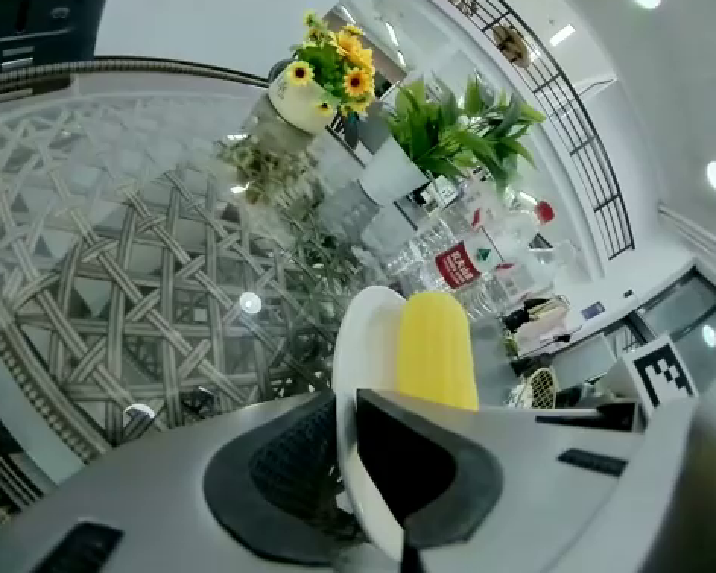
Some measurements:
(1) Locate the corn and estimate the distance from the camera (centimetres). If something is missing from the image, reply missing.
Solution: (434, 350), 13.8 centimetres
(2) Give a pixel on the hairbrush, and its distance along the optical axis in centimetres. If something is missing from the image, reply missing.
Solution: missing
